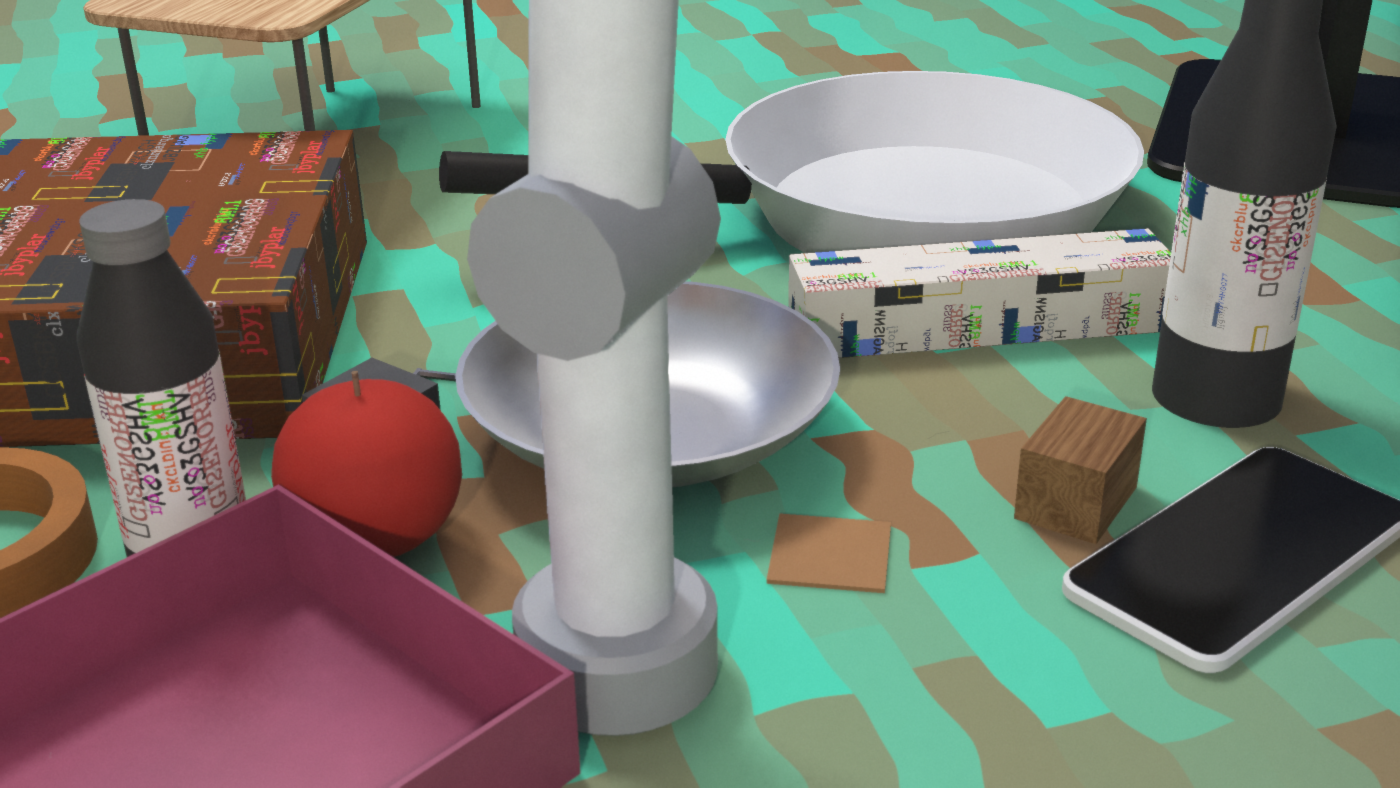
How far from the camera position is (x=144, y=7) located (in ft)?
2.987

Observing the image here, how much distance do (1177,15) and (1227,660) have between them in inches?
32.47

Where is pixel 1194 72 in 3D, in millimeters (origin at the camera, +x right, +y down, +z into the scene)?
(348, -226, 1145)

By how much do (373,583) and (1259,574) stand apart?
0.342 metres

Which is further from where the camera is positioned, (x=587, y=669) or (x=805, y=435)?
(x=805, y=435)

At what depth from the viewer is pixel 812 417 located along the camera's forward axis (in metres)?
0.689

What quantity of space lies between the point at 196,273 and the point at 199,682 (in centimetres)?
22.3

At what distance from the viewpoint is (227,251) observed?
763mm

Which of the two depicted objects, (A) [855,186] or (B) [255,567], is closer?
(B) [255,567]

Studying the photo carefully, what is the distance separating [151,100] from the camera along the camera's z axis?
45.29 inches

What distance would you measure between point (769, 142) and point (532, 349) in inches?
20.50

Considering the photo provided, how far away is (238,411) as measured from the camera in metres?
0.742

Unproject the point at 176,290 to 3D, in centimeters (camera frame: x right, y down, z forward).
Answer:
(-19.5, -3.9, 60.5)

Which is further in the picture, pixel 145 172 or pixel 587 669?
pixel 145 172

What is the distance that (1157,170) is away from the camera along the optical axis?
1.006m

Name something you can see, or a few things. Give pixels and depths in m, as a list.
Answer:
- phone (1235,558): 0.646 m
- block (1079,469): 0.658 m

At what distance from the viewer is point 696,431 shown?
744 mm

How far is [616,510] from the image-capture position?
539 mm
